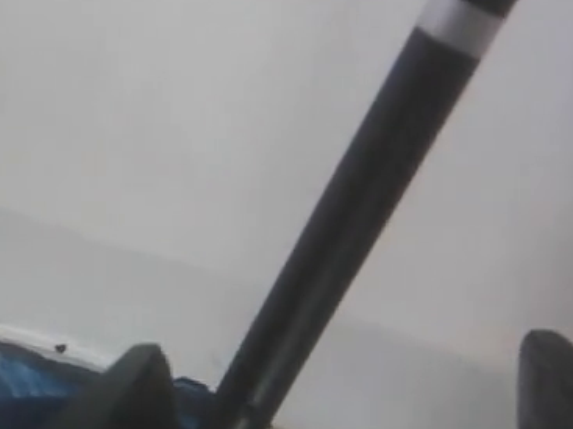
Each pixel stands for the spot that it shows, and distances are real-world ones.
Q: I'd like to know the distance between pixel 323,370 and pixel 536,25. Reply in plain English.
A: 0.080 m
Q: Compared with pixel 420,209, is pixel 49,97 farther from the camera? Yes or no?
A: yes
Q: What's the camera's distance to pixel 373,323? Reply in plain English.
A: Roughly 0.152 m from the viewpoint.
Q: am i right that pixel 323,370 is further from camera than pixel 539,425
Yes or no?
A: yes
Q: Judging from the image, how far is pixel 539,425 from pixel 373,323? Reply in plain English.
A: Around 0.049 m, point to point.
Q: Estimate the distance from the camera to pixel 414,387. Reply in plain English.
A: About 0.152 m from the camera.
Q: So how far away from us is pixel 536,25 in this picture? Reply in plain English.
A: 0.125 m from the camera.
